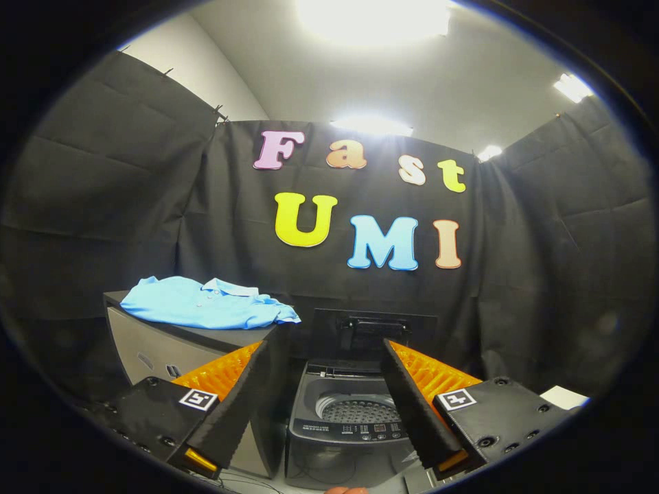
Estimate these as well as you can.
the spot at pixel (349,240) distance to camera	109.2 centimeters
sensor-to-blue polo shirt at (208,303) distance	39.2 centimeters
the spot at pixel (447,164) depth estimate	119.5 centimeters
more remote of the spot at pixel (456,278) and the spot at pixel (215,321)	The spot at pixel (456,278)
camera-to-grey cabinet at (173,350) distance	25.3 centimeters
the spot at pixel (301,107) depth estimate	238.4 centimeters
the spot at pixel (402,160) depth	118.5 centimeters
